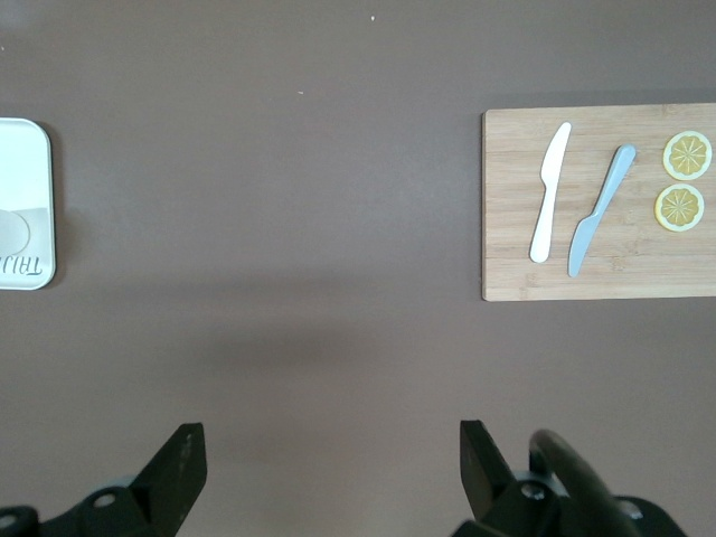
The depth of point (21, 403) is 59.2 cm.
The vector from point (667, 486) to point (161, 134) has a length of 82.1 cm.
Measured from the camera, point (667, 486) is 58.4 cm away.
